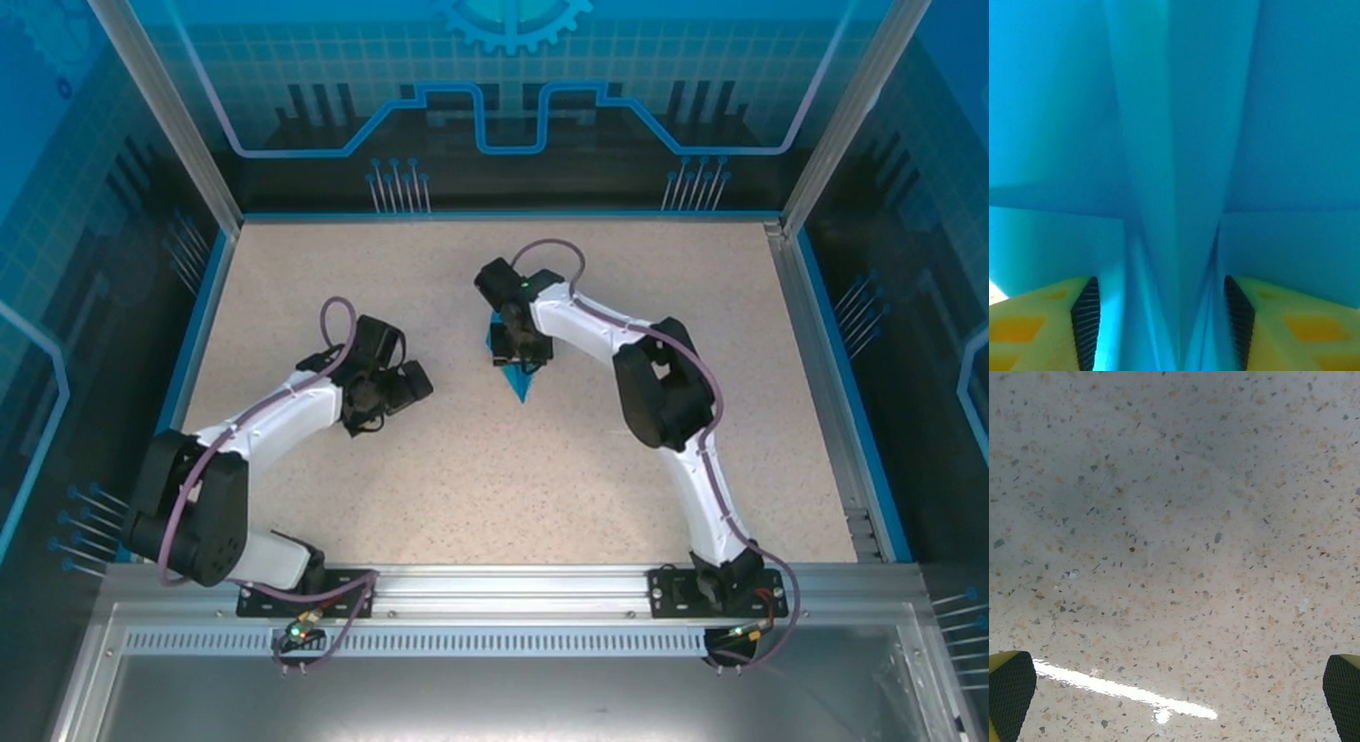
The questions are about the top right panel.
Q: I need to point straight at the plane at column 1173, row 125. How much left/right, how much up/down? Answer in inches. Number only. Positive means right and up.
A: 0.1, 1.7
